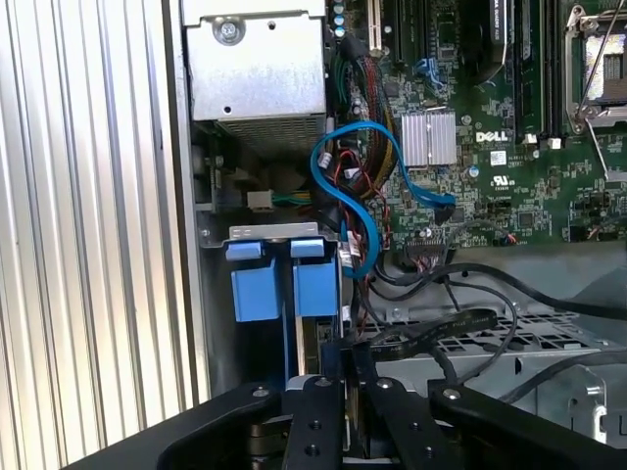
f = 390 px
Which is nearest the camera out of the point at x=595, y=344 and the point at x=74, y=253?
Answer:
The point at x=595, y=344.
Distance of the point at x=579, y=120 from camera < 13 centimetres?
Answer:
No.
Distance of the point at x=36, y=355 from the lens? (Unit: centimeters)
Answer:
35.3 centimetres.
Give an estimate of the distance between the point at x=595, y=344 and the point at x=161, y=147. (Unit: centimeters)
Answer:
36.9 centimetres.
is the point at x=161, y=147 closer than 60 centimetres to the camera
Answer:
Yes.
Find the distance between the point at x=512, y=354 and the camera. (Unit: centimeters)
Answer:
25.4 centimetres.
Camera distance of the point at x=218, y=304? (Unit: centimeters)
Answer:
21.4 centimetres.
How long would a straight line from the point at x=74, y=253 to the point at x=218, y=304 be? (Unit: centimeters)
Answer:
21.1 centimetres.
